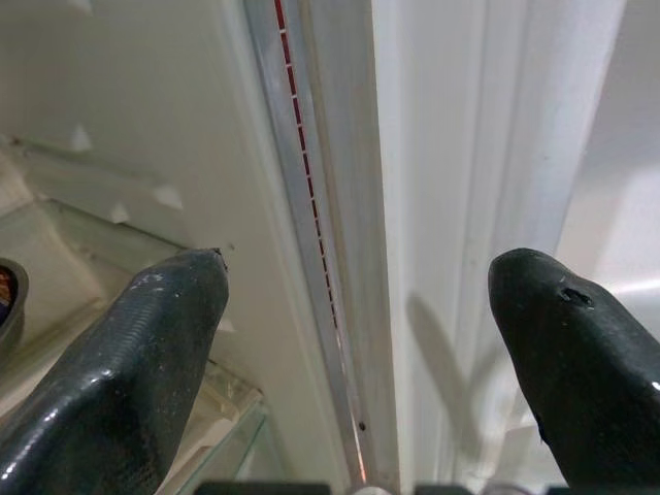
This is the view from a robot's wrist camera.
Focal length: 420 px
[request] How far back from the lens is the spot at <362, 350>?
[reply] 11.0 inches
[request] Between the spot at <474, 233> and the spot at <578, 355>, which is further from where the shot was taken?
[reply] the spot at <474, 233>
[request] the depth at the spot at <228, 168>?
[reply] 8.8 inches
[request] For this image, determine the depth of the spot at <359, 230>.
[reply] 8.3 inches
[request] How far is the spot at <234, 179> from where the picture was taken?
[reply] 8.9 inches
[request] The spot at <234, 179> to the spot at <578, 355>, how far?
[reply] 7.5 inches
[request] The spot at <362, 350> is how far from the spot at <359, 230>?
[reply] 4.1 inches
